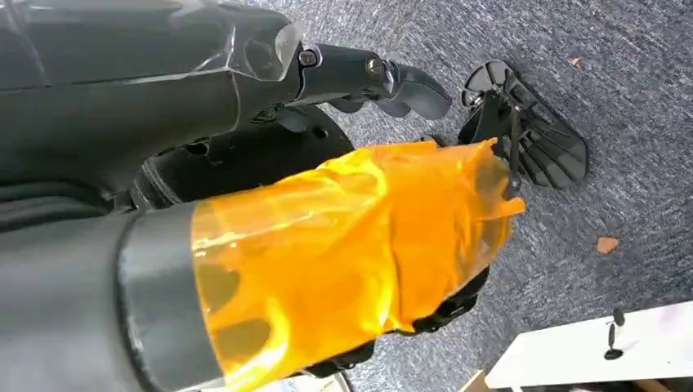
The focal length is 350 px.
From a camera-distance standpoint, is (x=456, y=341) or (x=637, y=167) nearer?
(x=637, y=167)

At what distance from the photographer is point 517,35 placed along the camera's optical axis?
0.391 meters

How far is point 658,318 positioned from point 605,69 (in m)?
0.247

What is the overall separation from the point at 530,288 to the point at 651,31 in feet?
0.975

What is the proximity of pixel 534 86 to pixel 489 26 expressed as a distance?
0.088m

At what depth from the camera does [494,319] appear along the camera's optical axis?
491 mm

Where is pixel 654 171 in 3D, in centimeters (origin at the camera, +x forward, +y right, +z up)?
(33.4, 28.7, 2.9)

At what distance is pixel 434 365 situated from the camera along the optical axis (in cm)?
59.5

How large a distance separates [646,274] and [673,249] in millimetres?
36

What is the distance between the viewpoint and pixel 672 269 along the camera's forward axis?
13.32 inches

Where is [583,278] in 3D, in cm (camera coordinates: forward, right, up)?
(39.6, 26.0, -8.7)

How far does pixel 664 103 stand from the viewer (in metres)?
0.320

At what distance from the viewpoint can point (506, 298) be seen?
0.472 metres

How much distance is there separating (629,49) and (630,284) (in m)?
0.235

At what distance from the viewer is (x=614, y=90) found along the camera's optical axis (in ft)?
1.128

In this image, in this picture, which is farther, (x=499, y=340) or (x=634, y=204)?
(x=499, y=340)

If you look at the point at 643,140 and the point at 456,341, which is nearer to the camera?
the point at 643,140

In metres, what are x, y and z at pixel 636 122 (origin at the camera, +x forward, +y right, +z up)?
(0.336, 0.271, 0.078)

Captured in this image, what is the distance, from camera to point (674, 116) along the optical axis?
1.039 ft

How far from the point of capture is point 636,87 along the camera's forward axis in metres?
0.331

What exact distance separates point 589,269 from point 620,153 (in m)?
0.130
